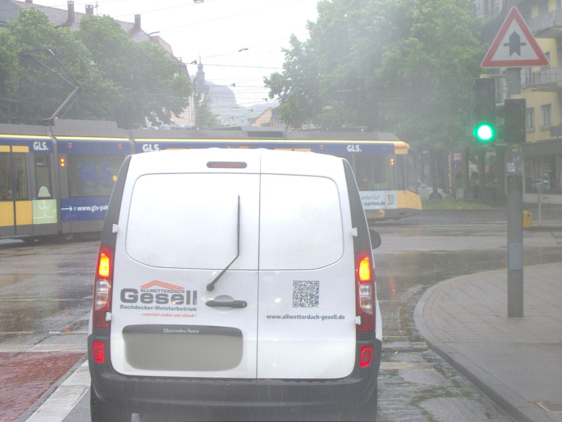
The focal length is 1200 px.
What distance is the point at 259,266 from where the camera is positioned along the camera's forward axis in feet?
22.4

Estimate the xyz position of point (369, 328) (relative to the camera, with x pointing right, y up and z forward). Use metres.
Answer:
(0.51, -0.67, 6.88)

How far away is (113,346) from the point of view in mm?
6866

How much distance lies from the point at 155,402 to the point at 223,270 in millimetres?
827

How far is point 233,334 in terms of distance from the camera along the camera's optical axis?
6824 mm

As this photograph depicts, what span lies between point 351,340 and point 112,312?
1.37m

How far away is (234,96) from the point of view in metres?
6.85

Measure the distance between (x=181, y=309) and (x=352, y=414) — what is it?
115 centimetres

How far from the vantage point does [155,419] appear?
679cm

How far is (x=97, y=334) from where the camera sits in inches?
274

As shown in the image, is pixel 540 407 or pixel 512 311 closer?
pixel 540 407

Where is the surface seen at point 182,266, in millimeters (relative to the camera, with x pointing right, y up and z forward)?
(-560, -312, 6853)

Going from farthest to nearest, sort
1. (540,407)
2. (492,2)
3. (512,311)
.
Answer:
(512,311)
(492,2)
(540,407)

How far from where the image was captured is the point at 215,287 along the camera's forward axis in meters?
6.89

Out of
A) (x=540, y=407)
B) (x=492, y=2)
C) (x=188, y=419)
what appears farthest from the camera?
(x=492, y=2)

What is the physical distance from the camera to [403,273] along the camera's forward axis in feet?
22.4

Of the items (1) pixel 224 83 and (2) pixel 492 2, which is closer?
(1) pixel 224 83

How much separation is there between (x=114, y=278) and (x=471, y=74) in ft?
189

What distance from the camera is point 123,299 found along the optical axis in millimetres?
6903

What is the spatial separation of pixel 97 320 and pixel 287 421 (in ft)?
4.09

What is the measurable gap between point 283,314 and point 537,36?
349 inches

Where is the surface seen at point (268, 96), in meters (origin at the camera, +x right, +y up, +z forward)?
(-0.07, 0.65, 6.85)

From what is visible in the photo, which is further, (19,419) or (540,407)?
(540,407)
